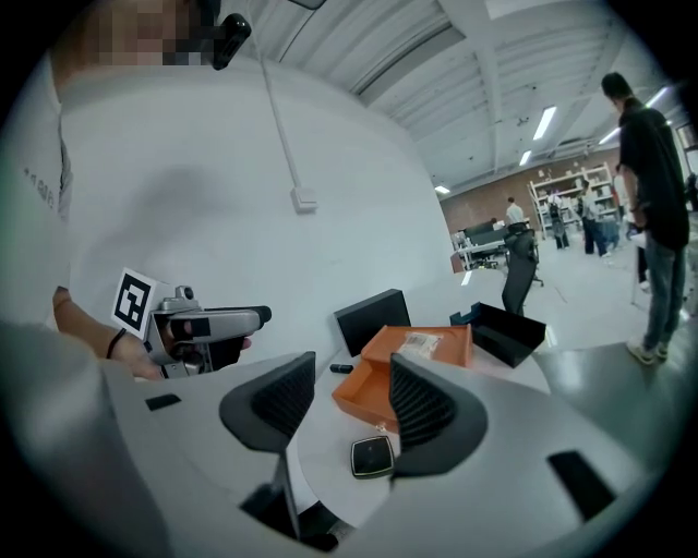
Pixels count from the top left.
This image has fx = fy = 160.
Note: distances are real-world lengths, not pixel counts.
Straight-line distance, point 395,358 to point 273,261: 506 millimetres.
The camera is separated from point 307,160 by 645 millimetres.
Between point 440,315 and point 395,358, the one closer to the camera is point 395,358.
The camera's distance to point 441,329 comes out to 370 millimetres.
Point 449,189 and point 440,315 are 5505 millimetres apart.
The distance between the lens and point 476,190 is 3908 millimetres.
